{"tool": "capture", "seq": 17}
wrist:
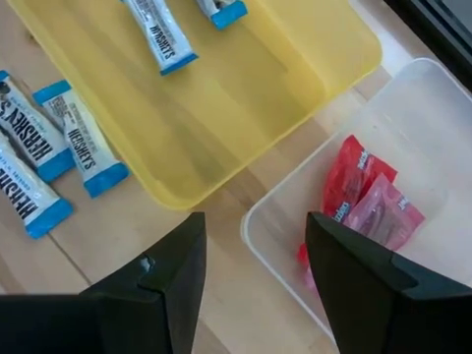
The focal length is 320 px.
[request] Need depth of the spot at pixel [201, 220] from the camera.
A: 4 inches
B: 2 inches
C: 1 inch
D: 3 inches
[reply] A: 4 inches
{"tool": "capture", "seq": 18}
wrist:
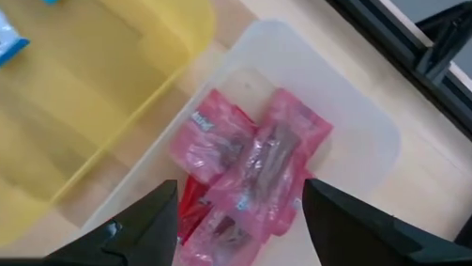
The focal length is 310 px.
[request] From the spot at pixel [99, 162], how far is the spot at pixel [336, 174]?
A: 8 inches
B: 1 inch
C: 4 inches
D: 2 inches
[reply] A: 8 inches
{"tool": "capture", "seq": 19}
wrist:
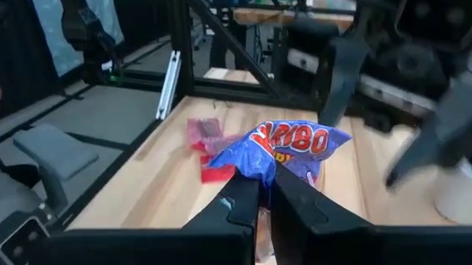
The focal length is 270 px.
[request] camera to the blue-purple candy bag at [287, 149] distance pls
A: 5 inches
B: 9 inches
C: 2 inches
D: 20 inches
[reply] A: 5 inches
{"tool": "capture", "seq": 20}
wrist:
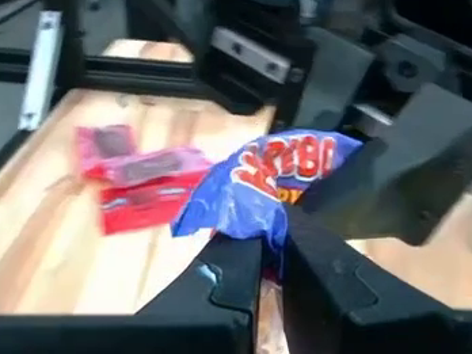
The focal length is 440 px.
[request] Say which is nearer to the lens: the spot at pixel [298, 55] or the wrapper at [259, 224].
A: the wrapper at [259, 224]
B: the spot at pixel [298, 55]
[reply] A: the wrapper at [259, 224]
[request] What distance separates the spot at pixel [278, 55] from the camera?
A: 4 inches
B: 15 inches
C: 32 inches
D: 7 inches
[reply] D: 7 inches
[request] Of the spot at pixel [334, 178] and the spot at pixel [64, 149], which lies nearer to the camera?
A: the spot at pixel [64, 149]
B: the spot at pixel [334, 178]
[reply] B: the spot at pixel [334, 178]
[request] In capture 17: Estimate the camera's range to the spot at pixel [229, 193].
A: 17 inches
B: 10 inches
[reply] B: 10 inches
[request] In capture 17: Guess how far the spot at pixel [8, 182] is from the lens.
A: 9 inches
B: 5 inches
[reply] A: 9 inches
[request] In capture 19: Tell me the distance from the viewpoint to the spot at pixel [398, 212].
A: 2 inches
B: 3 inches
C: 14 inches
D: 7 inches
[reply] C: 14 inches
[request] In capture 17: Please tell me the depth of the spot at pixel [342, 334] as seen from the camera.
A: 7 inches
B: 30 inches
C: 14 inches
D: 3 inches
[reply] D: 3 inches
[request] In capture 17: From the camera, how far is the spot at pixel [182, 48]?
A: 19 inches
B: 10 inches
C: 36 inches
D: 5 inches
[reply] B: 10 inches
